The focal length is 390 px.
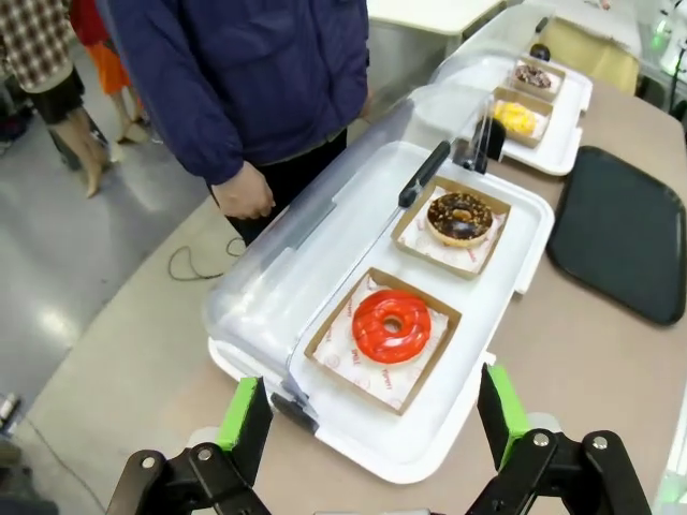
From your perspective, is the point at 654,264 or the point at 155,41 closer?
the point at 155,41

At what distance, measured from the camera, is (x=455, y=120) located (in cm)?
40.4

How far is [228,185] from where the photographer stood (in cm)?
62.7

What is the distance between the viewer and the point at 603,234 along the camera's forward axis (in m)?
0.53

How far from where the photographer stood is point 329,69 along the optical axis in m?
0.62

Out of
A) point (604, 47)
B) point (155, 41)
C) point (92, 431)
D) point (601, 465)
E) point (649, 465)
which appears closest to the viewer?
point (601, 465)

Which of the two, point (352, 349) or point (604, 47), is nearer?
point (352, 349)

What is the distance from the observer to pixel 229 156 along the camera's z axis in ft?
1.92

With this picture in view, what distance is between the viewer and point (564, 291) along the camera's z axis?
48.3cm

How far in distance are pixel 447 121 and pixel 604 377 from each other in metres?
0.38

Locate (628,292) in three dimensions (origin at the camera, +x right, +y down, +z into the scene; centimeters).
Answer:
(42.3, 4.3, 46.9)

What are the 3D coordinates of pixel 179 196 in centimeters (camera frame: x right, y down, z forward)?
(-89.1, -36.2, 197.1)

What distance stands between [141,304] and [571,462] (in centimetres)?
177.8

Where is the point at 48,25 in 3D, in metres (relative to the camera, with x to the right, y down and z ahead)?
(-1.458, -1.179, 1.244)

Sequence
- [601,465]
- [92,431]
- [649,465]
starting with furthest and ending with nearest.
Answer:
[92,431] > [649,465] > [601,465]

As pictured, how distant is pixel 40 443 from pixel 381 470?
1696mm

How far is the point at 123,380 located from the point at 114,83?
1862 millimetres

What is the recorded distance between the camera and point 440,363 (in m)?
0.44

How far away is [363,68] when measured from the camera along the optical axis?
27.03 inches

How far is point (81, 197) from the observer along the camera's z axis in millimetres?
2086

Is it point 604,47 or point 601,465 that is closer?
point 601,465

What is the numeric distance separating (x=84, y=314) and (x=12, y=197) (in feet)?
5.38

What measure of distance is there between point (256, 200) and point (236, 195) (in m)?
0.04
